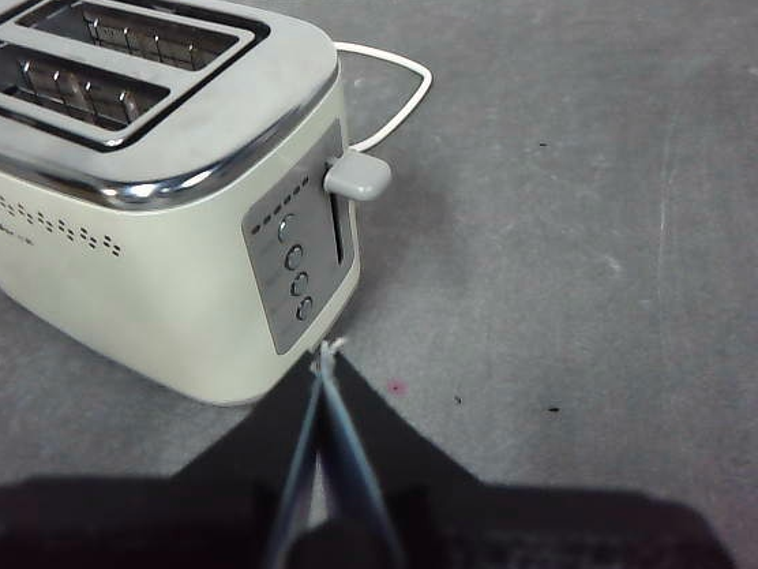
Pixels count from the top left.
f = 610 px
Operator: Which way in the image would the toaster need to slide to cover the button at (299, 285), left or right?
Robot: Right
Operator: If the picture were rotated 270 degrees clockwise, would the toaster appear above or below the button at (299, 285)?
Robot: Below
